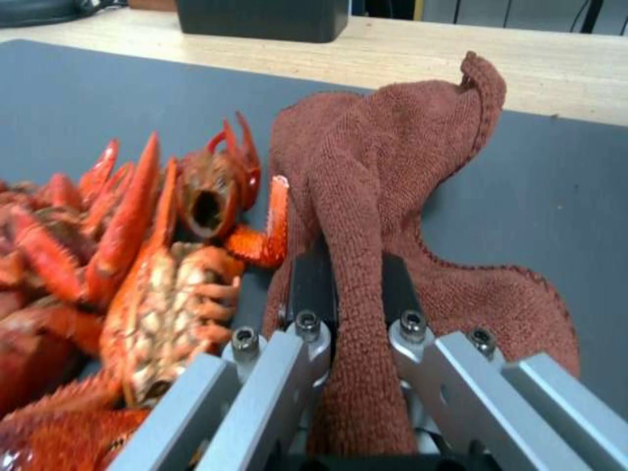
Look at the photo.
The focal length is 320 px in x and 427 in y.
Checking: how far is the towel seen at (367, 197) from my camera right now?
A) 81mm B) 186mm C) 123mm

C)

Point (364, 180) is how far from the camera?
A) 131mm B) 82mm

A)

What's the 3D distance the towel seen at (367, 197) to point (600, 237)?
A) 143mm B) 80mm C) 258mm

A)

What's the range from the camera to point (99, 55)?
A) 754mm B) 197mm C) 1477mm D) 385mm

D)

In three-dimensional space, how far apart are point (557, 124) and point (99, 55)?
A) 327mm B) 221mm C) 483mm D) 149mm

C)

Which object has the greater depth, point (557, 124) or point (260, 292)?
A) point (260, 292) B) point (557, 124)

B)

